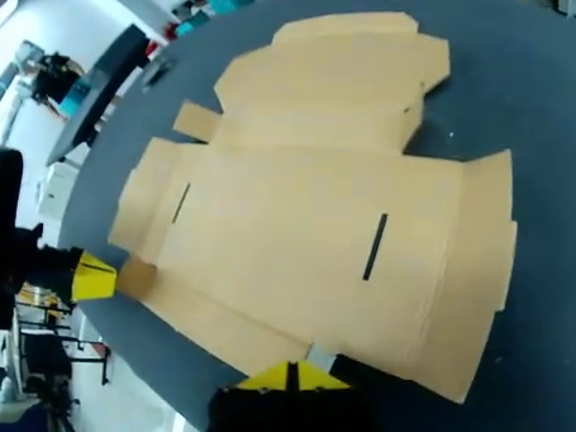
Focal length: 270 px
the surface at x=498, y=129 depth estimate: 145 millimeters
real distance the surface at x=498, y=129 to the surface at x=232, y=321: 246 millimeters
the surface at x=247, y=219 depth value: 207 millimeters
deeper object, the surface at x=419, y=57 vs the surface at x=120, y=316: The surface at x=120, y=316
